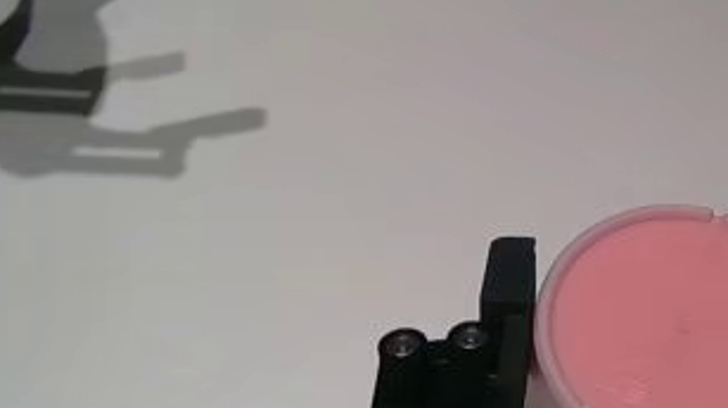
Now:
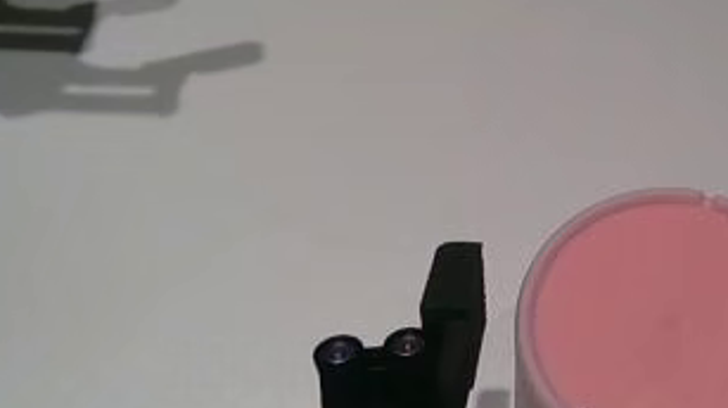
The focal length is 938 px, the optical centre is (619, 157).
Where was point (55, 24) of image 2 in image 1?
[66, 88]
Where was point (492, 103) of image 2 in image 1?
[483, 170]
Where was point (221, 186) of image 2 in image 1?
[226, 247]
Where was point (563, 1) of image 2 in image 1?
[551, 73]
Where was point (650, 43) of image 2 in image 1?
[633, 115]
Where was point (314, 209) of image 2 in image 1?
[314, 271]
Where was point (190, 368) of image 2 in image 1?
out of view
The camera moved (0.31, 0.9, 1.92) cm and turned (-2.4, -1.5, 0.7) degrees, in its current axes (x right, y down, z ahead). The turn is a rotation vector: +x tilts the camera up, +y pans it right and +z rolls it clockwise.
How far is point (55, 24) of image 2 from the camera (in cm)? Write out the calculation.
In image 1: (66, 88)
Lens distortion: small
Corrected for the turn = (66, 88) rotated by (2.4, 1.5, -0.7) degrees = (96, 56)
Parallax in x = 96 - 55 = 41 px
Pixels from centre = 96 - 619 = -523 px
Depth = (focal length * move right - pixels from centre * move ahead) / parallax = (938 * 0.31 - (-523) * 1.92) / 41 = (290.78 - (-1004.16)) / 41 = 1294.94 / 41 = 31.6 cm
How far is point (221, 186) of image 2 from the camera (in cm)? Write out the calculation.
In image 1: (226, 247)
Lens distortion: small
Corrected for the turn = (226, 247) rotated by (2.4, 1.5, -0.7) degrees = (257, 211)
Parallax in x = 257 - 221 = 36 px
Pixels from centre = 257 - 619 = -362 px
Depth = (focal length * move right - pixels from centre * move ahead) / parallax = (938 * 0.31 - (-362) * 1.92) / 36 = (290.78 - (-695.04)) / 36 = 985.82 / 36 = 27.4 cm
